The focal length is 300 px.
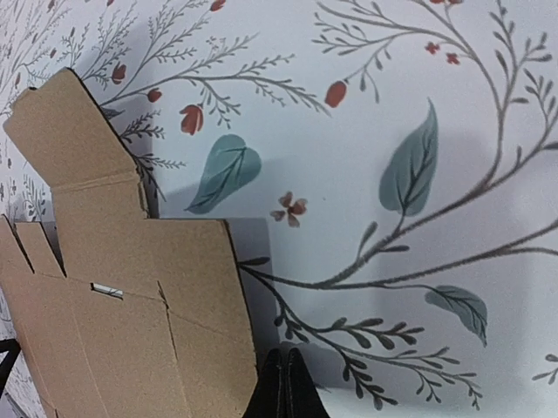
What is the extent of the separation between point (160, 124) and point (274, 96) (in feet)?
0.160

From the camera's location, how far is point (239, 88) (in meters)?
0.094

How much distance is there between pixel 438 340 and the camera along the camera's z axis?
0.076 metres

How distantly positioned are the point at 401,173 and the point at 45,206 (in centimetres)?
20.2

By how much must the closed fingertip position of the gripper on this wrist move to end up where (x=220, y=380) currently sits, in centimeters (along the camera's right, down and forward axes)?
(-2.6, 1.7, 1.2)

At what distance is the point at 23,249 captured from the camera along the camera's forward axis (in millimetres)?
161

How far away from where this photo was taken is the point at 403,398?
8.1 cm

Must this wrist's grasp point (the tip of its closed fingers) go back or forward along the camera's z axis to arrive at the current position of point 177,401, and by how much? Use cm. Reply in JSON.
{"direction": "forward", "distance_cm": 2.6}

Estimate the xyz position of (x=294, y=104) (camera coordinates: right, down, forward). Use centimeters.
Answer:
(0.4, -3.1, 8.8)

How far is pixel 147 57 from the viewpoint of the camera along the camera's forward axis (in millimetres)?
109

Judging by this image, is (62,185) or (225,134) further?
(62,185)

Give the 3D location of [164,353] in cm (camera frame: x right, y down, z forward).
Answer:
(-5.3, 6.7, 11.7)

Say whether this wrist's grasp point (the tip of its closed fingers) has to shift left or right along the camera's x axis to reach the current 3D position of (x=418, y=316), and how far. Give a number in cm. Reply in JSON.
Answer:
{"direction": "right", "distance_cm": 4.0}

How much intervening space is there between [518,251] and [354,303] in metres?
0.053

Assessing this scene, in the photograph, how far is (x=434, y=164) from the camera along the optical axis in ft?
0.244

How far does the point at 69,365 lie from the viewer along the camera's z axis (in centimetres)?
16.3

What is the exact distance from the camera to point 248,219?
9.7 cm

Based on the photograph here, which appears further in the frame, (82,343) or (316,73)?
(82,343)

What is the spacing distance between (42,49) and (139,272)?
19.6 cm

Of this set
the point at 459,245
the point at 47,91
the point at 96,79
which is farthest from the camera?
the point at 96,79

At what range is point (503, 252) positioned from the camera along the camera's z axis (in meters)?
0.068

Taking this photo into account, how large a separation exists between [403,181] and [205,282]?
73 millimetres

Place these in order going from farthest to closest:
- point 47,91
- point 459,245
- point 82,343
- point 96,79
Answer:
point 82,343
point 96,79
point 47,91
point 459,245

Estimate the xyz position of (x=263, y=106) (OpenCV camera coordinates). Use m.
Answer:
(-0.005, -0.032, 0.091)

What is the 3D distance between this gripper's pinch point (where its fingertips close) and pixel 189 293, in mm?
42

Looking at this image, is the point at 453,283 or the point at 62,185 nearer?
the point at 453,283

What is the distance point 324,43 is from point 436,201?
58mm
